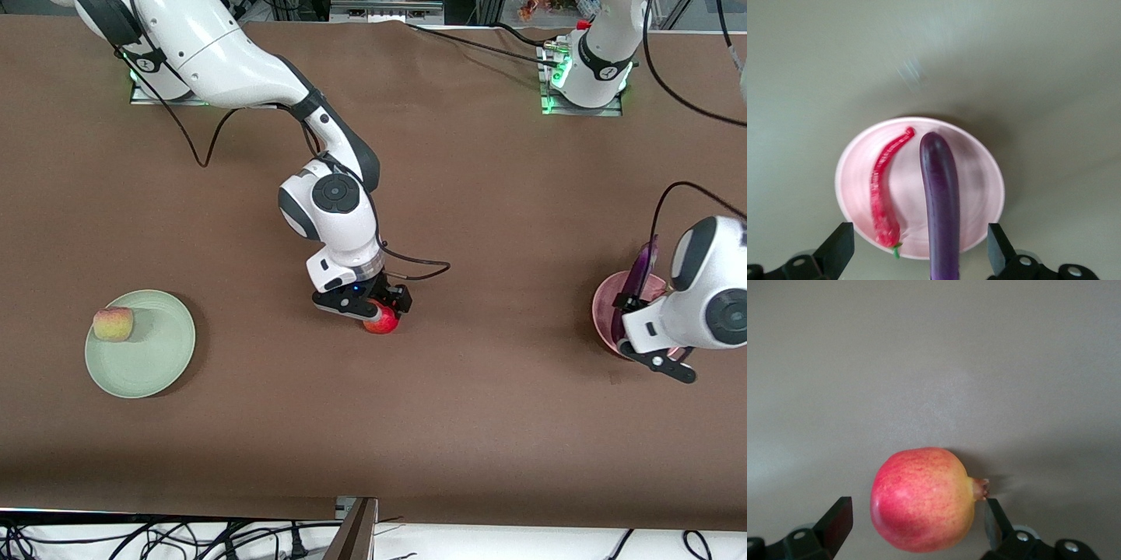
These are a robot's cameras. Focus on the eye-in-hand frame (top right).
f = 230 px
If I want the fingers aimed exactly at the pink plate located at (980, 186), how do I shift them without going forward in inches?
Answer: 2.5 in right; 0.0 in up.
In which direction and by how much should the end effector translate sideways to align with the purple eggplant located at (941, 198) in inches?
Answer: 0.6 in right.
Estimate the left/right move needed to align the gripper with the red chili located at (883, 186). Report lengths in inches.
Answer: 2.1 in left.
